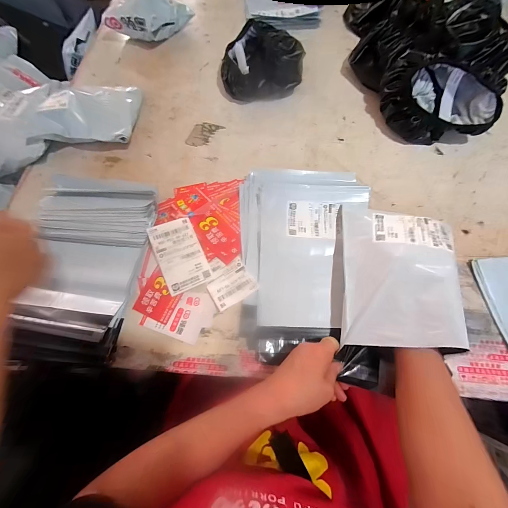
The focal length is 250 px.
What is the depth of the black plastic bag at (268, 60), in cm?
56.5
